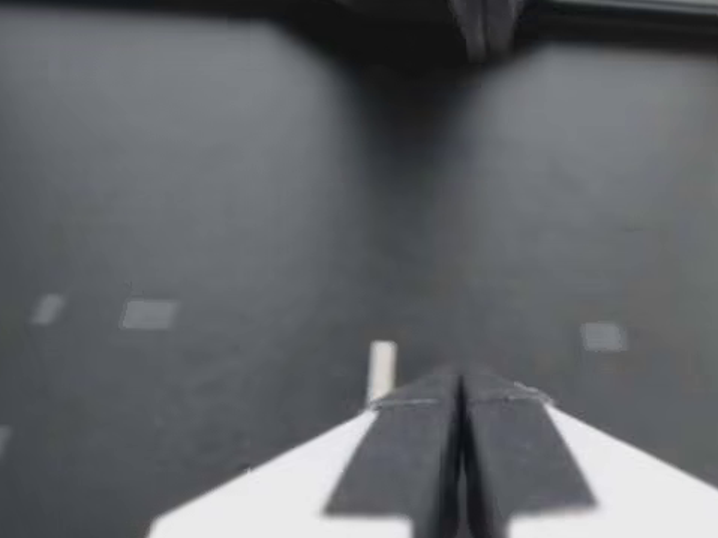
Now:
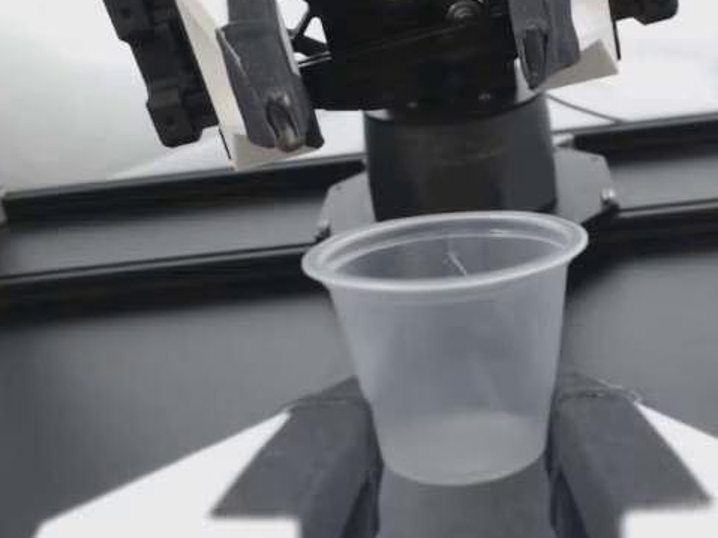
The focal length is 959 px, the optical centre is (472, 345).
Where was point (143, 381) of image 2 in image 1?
[103, 77]
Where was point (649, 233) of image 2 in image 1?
[575, 20]
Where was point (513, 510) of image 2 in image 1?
[437, 235]
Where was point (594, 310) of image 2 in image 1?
[519, 82]
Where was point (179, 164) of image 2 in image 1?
out of view
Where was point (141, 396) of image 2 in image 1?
[103, 91]
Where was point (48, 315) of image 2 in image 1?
out of view
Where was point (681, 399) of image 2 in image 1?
[582, 169]
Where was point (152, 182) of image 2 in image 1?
out of view
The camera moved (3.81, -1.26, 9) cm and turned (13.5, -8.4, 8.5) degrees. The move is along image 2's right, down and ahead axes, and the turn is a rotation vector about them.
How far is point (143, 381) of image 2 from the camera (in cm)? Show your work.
In image 1: (103, 77)
Lens distortion: small
With the camera's turn undone = (103, 77) rotated by (-13.5, 8.4, -8.5) degrees = (249, 358)
Parallax in x = 249 - 143 = 106 px
Pixels from centre = 249 - 472 = -223 px
Depth = (focal length * move right - pixels from centre * move ahead) / parallax = (959 * 3.81 - (-223) * 9) / 106 = (3653.79 - (-2007)) / 106 = 5660.79 / 106 = 53.4 cm
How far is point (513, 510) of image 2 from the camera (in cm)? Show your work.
In image 1: (437, 235)
Lens distortion: small
With the camera's turn undone = (437, 235) rotated by (-13.5, 8.4, -8.5) degrees = (579, 457)
Parallax in x = 579 - 513 = 66 px
Pixels from centre = 579 - 472 = 107 px
Depth = (focal length * move right - pixels from centre * move ahead) / parallax = (959 * 3.81 - 107 * 9) / 66 = (3653.79 - 963) / 66 = 2690.79 / 66 = 40.8 cm
